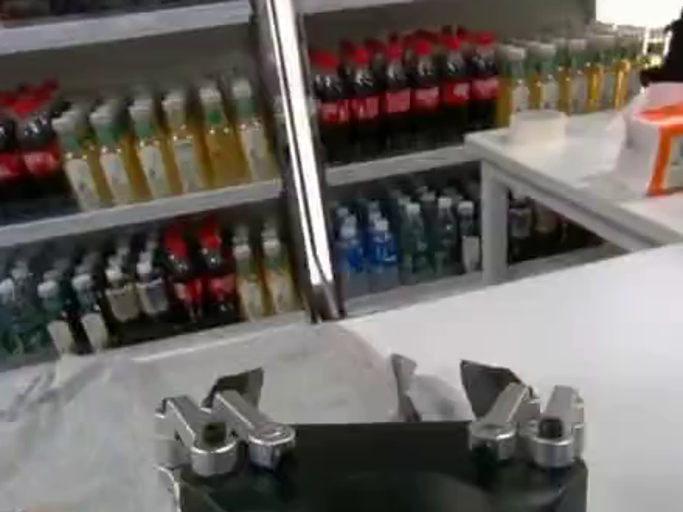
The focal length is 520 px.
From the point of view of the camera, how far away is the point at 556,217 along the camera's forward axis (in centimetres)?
129.6

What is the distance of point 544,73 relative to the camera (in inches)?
46.33

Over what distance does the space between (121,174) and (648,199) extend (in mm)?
968

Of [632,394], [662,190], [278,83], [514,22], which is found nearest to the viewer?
[632,394]

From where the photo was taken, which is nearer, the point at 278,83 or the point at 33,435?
the point at 33,435

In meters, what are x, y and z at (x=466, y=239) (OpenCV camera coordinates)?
(0.312, -0.040, 1.279)

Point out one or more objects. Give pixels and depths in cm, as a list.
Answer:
- shirt (404, 391): 34.5 cm

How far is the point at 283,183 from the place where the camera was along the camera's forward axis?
3.725 feet

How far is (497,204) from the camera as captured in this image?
1055 mm

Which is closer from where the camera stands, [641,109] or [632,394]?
[632,394]

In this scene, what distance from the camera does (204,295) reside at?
121.6 centimetres

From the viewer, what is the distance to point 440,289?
127.6cm

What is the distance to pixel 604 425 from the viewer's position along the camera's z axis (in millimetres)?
299

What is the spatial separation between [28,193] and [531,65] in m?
1.136

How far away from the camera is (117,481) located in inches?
12.04

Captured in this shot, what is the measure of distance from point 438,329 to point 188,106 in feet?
2.948

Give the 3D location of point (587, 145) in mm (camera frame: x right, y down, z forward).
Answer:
(415, -187, 858)

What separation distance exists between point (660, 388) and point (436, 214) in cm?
94.6
